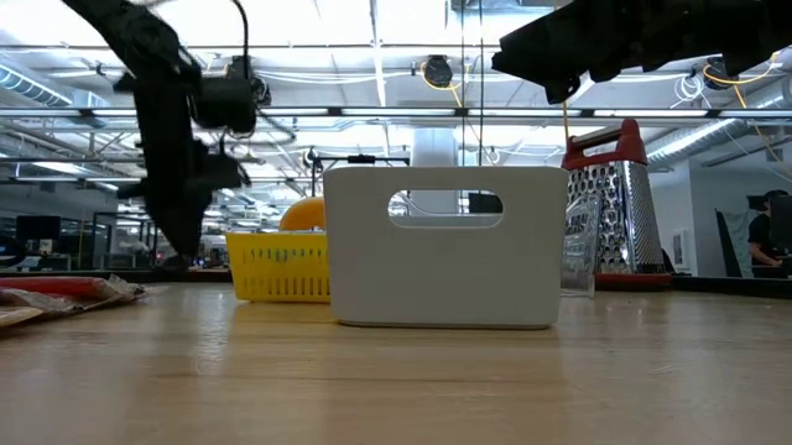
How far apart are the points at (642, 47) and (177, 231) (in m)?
0.507
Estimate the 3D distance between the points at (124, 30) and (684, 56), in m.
0.556
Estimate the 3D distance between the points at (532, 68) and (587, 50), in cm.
5.6
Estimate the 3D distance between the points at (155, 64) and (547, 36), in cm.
42.3
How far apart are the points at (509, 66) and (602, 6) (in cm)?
8.0
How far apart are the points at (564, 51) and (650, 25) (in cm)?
5.8
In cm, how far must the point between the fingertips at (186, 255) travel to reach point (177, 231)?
4.3
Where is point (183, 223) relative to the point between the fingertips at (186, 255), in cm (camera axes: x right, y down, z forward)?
0.9, -4.1, -2.4
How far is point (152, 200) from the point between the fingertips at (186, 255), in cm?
7.7
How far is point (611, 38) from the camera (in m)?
0.282
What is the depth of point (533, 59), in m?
0.349
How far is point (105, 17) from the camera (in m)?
0.444
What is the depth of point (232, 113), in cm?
50.3
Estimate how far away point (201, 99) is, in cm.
49.3
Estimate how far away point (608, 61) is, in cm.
33.7
